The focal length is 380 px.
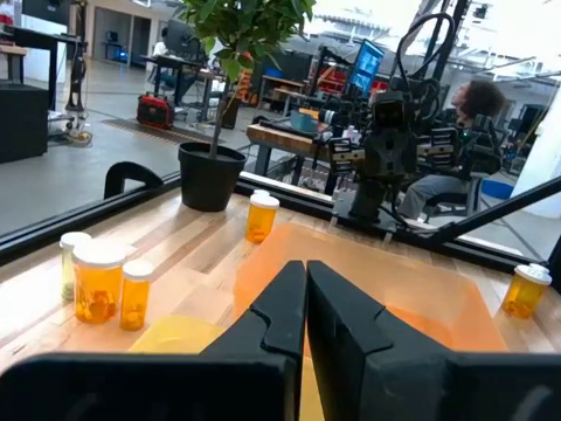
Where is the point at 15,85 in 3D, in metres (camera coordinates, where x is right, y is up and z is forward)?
(-2.070, 0.974, 2.911)

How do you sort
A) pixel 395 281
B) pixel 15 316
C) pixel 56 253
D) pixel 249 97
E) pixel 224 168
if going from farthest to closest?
pixel 249 97 → pixel 224 168 → pixel 395 281 → pixel 56 253 → pixel 15 316

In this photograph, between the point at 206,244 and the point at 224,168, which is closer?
the point at 206,244

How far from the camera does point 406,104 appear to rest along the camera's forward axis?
1.865 feet

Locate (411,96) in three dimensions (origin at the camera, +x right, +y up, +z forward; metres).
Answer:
(0.203, 0.176, 0.585)

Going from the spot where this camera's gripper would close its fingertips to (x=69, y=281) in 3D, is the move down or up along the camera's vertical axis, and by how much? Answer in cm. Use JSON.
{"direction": "down", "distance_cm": 5.0}

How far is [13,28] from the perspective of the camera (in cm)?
333.9

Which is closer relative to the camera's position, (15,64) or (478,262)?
(478,262)

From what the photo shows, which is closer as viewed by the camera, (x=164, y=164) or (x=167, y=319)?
(x=167, y=319)

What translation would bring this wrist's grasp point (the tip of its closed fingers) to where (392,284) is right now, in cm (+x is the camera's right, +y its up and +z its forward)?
(14.0, -7.9, 39.6)

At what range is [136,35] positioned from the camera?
4.996m

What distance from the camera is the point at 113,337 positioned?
341 millimetres

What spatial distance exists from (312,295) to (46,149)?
3.853 metres

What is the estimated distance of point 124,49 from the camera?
5089 mm

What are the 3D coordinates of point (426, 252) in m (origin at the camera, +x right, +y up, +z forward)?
(0.281, -0.080, 0.732)

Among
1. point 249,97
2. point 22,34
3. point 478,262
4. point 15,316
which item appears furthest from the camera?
point 249,97

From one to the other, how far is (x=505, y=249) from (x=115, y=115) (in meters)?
5.369

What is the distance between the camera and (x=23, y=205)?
91.76 inches

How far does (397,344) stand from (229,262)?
472mm

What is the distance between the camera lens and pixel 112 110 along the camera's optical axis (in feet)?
16.916

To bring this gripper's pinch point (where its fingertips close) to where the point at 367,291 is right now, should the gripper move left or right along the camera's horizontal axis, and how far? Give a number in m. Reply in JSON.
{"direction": "right", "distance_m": 0.109}

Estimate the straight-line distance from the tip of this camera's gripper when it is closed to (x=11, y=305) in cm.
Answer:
36.0

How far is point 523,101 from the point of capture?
425.3cm

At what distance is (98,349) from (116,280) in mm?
60

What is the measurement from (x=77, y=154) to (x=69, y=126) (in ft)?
1.548

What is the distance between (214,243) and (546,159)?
4479 mm

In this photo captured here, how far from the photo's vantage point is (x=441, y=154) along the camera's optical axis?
556 millimetres
